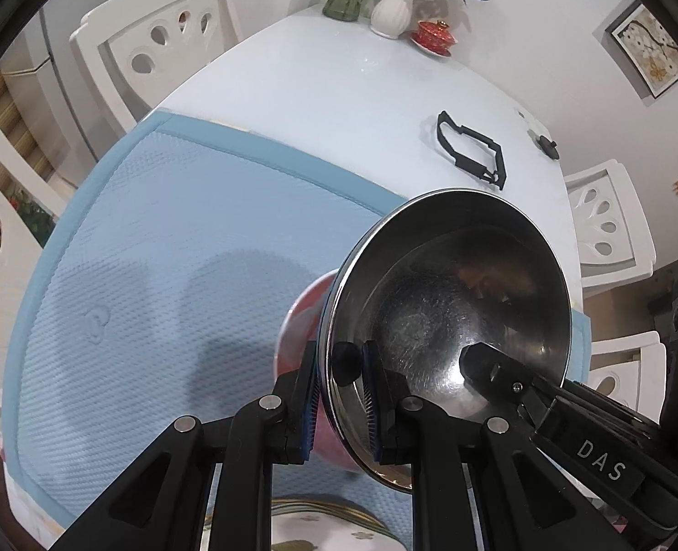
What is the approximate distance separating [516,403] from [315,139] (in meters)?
0.31

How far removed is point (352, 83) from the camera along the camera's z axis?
35.7cm

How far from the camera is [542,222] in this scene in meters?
0.39

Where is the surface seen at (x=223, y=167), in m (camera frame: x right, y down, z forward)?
(-0.112, -0.105, 0.241)

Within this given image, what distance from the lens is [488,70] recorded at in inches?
20.69

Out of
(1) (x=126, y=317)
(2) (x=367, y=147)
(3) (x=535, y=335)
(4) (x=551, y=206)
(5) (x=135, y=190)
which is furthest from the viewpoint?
(4) (x=551, y=206)

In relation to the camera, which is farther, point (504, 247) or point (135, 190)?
point (135, 190)

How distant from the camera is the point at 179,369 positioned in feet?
0.60

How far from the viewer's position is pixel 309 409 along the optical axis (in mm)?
74

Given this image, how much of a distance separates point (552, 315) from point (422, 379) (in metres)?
0.07

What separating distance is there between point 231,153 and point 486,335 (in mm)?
268

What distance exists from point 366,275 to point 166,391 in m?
0.18

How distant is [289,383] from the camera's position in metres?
0.08

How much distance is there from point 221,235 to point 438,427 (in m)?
0.22

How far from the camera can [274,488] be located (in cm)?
17.1

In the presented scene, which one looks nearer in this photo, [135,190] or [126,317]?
[126,317]

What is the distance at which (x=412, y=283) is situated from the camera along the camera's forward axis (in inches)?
5.10

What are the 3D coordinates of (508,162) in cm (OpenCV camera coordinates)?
(30.6, -20.6, 41.1)

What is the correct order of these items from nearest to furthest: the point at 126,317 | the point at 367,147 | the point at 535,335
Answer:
the point at 535,335
the point at 126,317
the point at 367,147

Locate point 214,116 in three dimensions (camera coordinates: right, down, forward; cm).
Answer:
(-14.8, -18.9, 27.0)

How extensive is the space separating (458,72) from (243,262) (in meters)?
0.67

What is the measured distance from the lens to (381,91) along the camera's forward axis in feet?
1.21
